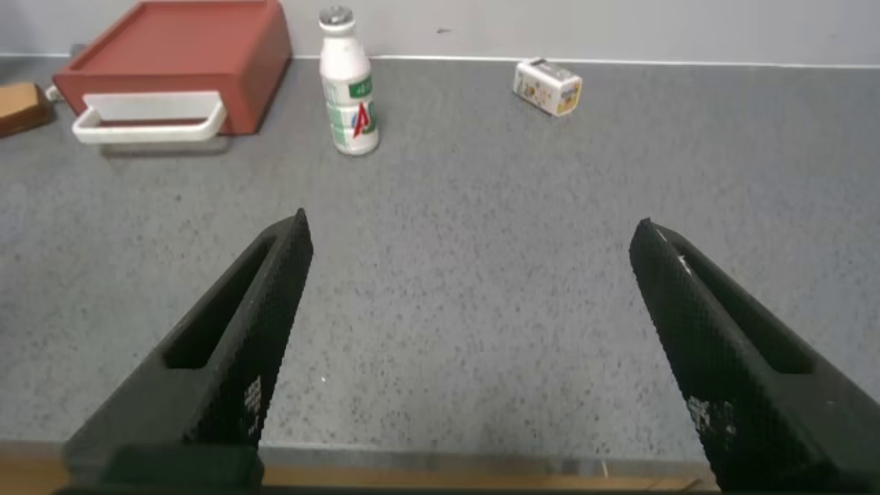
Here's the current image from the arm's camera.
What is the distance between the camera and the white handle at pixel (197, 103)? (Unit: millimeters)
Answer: Depth: 488mm.
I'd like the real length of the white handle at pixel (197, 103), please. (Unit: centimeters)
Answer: Roughly 15.6cm.
